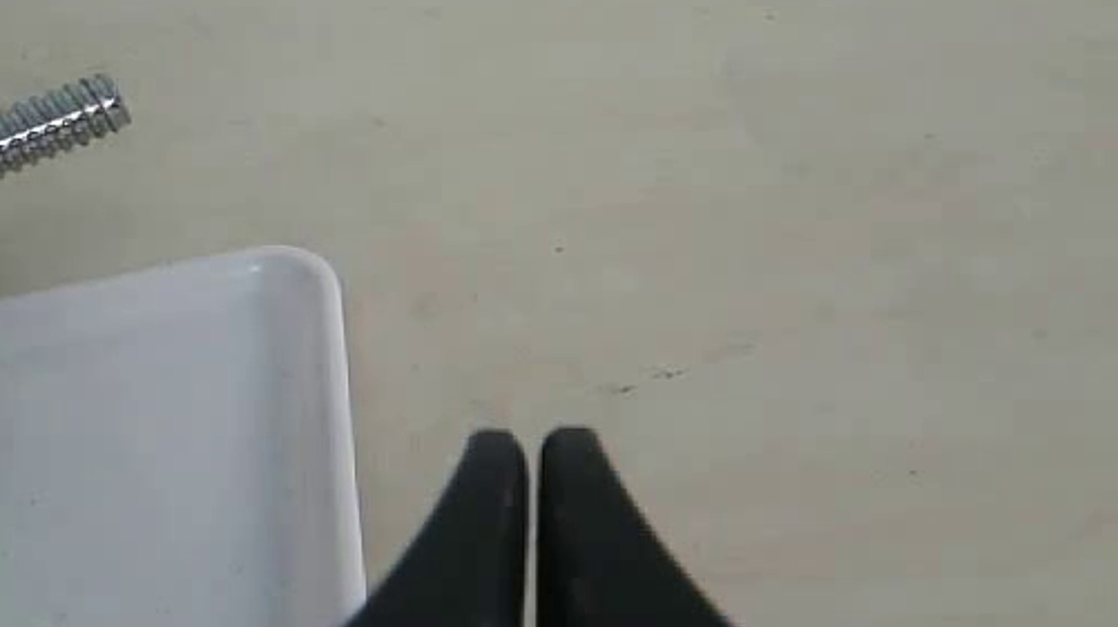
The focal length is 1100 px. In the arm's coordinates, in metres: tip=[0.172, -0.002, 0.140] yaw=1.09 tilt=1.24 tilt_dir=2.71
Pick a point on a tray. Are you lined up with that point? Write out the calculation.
Tray: at (170, 391)
Spot straight below the gripper: below the image
Gap right in the image ≈ -0.142 m
Gap up in the image ≈ 0.173 m
Image right, in the arm's axes = (cos(yaw), sin(yaw)) = (cos(1.09), sin(1.09)) = (0.462, 0.887)
Image up, in the arm's axes = (-sin(yaw), cos(yaw)) = (-0.887, 0.462)
Move = gap right × image right + gap up × image up = -0.142 × (0.462, 0.887) + 0.173 × (-0.887, 0.462) = (-0.219, -0.046) m
New position = tip + move = (0.172, -0.002) + (-0.219, -0.046) = (-0.047, -0.048) m
Distance to move = √((-0.219)² + (-0.046)²) = 0.224 m
Lined up (within 0.02 m)? 0.224 ≥ 0.02, so no
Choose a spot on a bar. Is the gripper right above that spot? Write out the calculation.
Bar: at (3, 139)
Spot straight below the gripper: below the image
Gap right in the image ≈ -0.197 m
Gap up in the image ≈ 0.238 m
Image right, in the arm's axes = (cos(yaw), sin(yaw)) = (cos(1.09), sin(1.09)) = (0.462, 0.887)
Image up, in the arm's axes = (-sin(yaw), cos(yaw)) = (-0.887, 0.462)
Move = gap right × image right + gap up × image up = -0.197 × (0.462, 0.887) + 0.238 × (-0.887, 0.462) = (-0.302, -0.065) m
New position = tip + move = (0.172, -0.002) + (-0.302, -0.065) = (-0.130, -0.067) m
Distance to move = √((-0.302)² + (-0.065)²) = 0.309 m
Lined up (within 0.02 m)? 0.309 ≥ 0.02, so no
